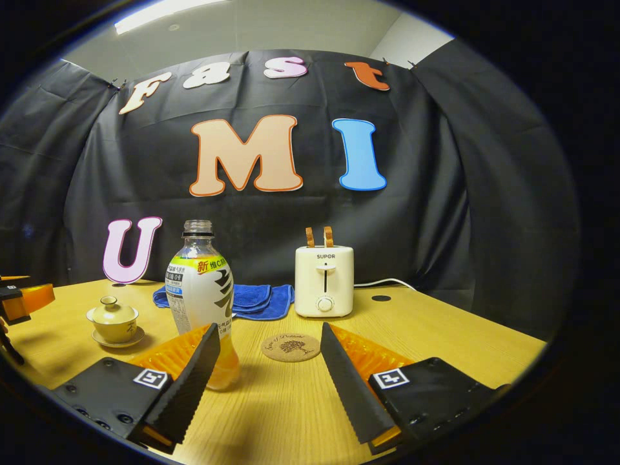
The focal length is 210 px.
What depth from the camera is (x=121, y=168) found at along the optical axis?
586 mm

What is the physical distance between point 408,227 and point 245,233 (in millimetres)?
558

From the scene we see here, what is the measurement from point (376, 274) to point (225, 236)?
532 millimetres

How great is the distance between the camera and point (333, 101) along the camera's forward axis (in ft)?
2.115

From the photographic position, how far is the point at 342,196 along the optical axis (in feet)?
2.184

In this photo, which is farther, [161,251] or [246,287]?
[161,251]

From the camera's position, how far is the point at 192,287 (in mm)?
137

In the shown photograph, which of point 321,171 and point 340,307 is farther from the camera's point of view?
point 321,171

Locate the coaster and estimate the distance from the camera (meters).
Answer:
(290, 347), 0.277 meters

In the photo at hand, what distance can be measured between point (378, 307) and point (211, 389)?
432 millimetres

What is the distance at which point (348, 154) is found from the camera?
652mm

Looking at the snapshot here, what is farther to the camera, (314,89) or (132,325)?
(314,89)

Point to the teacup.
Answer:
[113,325]

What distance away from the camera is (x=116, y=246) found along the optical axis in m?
0.574

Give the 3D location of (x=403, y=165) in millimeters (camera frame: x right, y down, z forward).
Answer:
(354, -273, 671)

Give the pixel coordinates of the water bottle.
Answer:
(201, 303)

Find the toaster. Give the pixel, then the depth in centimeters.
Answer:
(324, 281), 40.7 centimeters

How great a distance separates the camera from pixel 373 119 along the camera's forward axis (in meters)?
0.666

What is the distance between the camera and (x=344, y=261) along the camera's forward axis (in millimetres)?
413

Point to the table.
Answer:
[441, 342]

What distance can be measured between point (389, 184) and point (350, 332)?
25.85 inches

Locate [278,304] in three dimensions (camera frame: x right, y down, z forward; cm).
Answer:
(-7.5, 20.4, 48.2)
